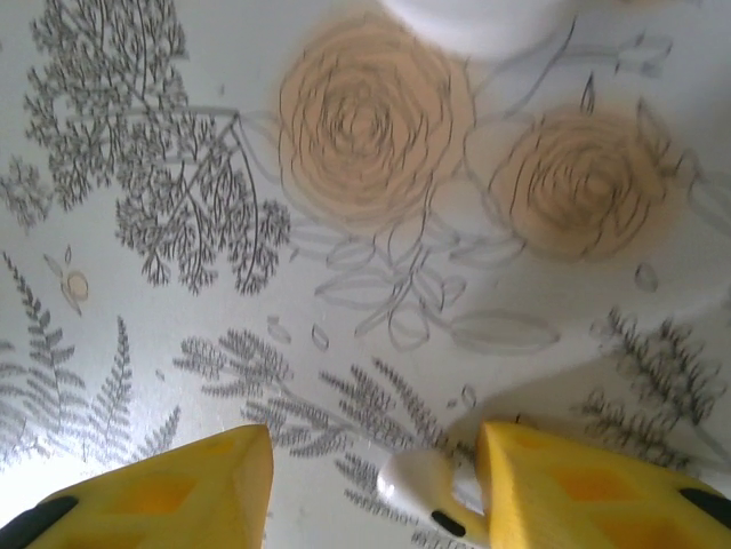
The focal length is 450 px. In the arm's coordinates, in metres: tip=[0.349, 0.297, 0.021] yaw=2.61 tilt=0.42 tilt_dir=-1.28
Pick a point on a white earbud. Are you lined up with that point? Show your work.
White earbud: pixel (415, 479)
Where the gripper would land: (384, 427)
Error right in the image ≈ 0.008 m
Error up in the image ≈ -0.008 m
Image right, in the arm's axes = (cos(yaw), sin(yaw)) = (cos(2.61), sin(2.61)) = (-0.862, 0.507)
Image up, in the arm's axes = (-sin(yaw), cos(yaw)) = (-0.507, -0.862)
Move = error right * image right + error up * image up = 0.008 * (-0.862, 0.507) + (-0.008) * (-0.507, -0.862) = (-0.003, 0.011) m
Target = tip + move = (0.349, 0.297) + (-0.003, 0.011) = (0.346, 0.308) m
Length of the move = sqrt((-0.003)^2 + 0.011^2) = 0.011 m
Lined up (within 0.02 m)? 0.011 < 0.02, so yes
